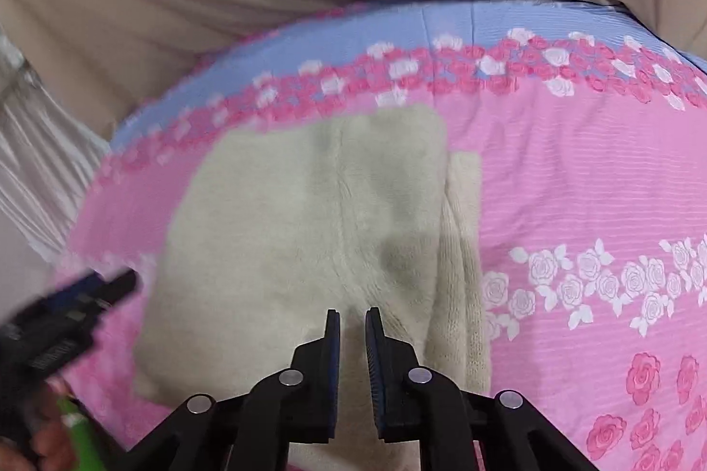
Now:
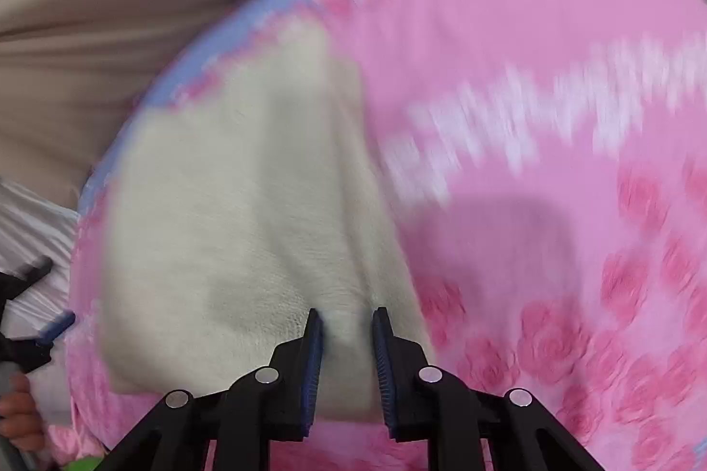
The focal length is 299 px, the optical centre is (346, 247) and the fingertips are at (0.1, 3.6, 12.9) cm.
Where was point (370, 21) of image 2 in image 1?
[491, 104]
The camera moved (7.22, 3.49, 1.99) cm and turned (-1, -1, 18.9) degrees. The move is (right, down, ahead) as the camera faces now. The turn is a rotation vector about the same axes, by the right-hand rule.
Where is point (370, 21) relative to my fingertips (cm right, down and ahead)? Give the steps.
Match in image 1: (491, 104)
Lens distortion: too large to triangulate
Depth ≈ 20.4 cm
Right of the camera ≈ 2.1 cm
Down from the camera ≈ -19.6 cm
From the fingertips = (right, down, depth) - fingertips = (2.1, -19.6, 20.4) - (0.1, 3.6, 12.9) = (2.0, -23.2, 7.5) cm
Between the fingers? no
